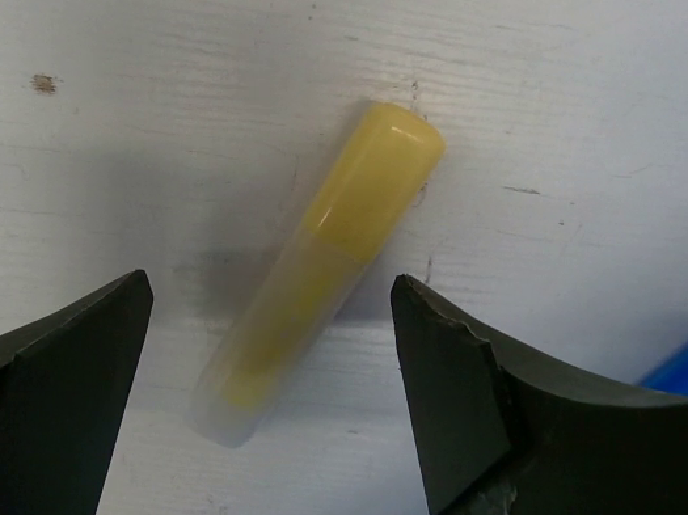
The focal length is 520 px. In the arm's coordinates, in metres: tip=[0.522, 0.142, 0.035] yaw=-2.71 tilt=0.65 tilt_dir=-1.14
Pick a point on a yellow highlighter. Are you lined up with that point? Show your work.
Yellow highlighter: pixel (324, 264)
Where the gripper would land, going straight down: (269, 286)
Gap right in the image ≈ 0.016 m
Gap up in the image ≈ 0.008 m
Image right, in the arm's axes = (cos(yaw), sin(yaw)) = (cos(-2.71), sin(-2.71)) = (-0.908, -0.418)
Image up, in the arm's axes = (-sin(yaw), cos(yaw)) = (0.418, -0.908)
Move = gap right × image right + gap up × image up = 0.016 × (-0.908, -0.418) + 0.008 × (0.418, -0.908) = (-0.011, -0.014) m
New position = tip + move = (0.522, 0.142) + (-0.011, -0.014) = (0.511, 0.128) m
Length of the move = √((-0.011)² + (-0.014)²) = 0.018 m
Lined up (within 0.02 m)? 0.018 < 0.02, so yes
